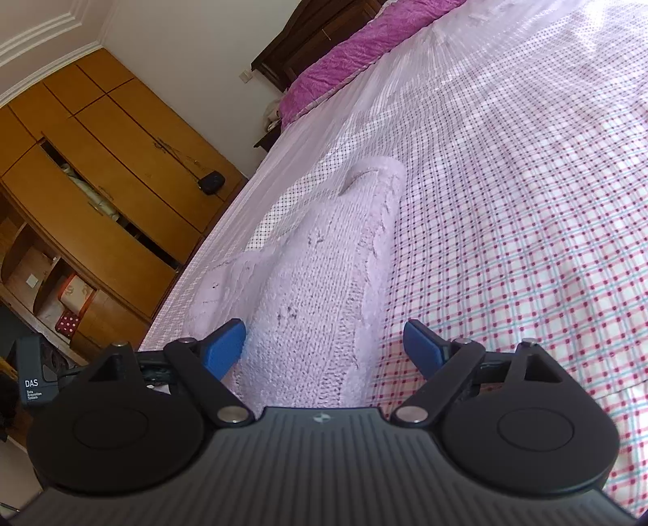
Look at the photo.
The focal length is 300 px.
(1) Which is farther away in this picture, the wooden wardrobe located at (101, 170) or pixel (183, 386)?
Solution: the wooden wardrobe located at (101, 170)
